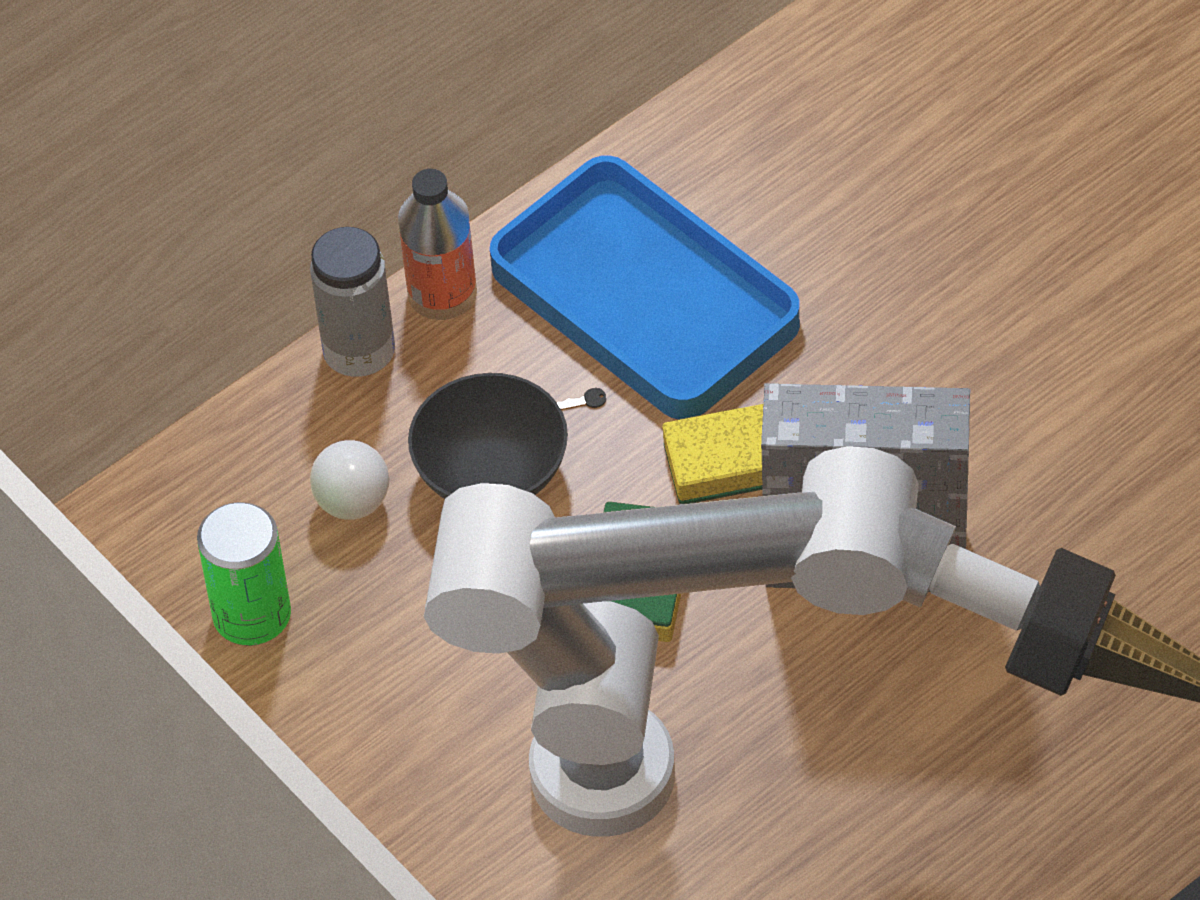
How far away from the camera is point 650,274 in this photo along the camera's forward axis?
426.1 centimetres

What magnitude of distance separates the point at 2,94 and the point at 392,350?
155.4 cm

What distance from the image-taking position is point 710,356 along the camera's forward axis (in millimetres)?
4206

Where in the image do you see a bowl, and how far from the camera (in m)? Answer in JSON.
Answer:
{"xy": [488, 434], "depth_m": 4.165}

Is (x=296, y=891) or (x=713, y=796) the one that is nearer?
(x=296, y=891)

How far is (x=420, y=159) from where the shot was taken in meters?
5.558

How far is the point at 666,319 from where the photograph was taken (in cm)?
423.1

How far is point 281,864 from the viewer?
3.484m

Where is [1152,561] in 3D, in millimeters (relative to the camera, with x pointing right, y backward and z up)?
(461, -4064, -93)

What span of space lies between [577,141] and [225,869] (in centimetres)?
207.0

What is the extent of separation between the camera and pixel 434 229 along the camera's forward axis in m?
4.153

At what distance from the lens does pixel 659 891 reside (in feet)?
12.795

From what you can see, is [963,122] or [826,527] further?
[963,122]

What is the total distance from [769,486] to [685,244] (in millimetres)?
398

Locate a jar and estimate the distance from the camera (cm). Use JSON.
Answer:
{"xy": [352, 302], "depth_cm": 412.1}

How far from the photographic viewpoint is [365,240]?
4123 millimetres

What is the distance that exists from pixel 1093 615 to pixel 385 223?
192.3 cm

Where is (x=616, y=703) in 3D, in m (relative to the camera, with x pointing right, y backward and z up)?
(0.013, -3.794, -0.197)
